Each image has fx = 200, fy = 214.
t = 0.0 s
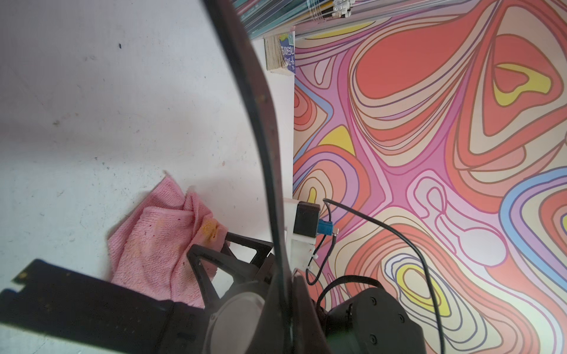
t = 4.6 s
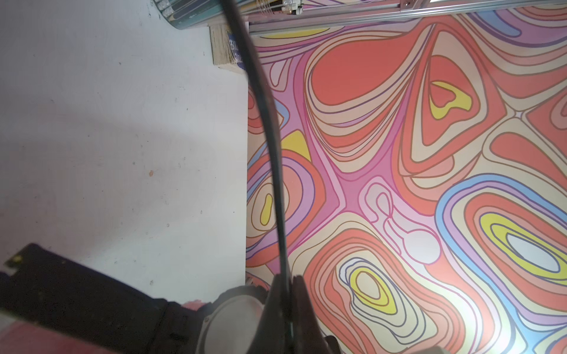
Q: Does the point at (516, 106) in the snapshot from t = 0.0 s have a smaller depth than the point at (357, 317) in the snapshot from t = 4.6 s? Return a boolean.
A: true
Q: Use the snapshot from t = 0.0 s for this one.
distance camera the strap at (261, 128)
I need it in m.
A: 0.045
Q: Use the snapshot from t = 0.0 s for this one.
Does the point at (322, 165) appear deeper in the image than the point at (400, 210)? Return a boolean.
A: true
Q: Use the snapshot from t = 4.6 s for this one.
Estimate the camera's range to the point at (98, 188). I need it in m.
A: 0.199
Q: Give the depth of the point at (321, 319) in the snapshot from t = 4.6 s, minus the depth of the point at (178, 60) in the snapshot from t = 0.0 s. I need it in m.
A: 0.346
